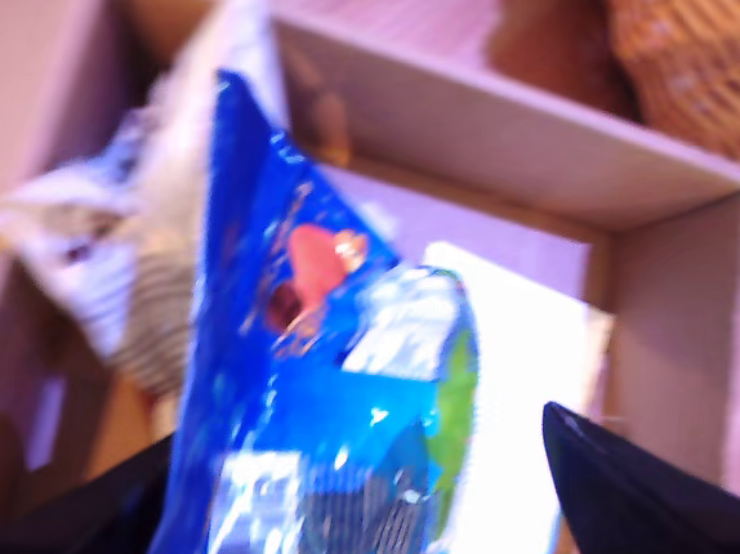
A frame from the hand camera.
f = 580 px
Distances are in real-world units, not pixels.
The point at x=543, y=114 and the point at x=618, y=488 are 11 cm apart.
Measured from the camera, the point at x=543, y=114 is 17 cm away.
Measured from the camera, the point at x=110, y=441 is 18 cm away.
The distance of the point at x=574, y=485 from the point at x=110, y=441 is about 14 cm.
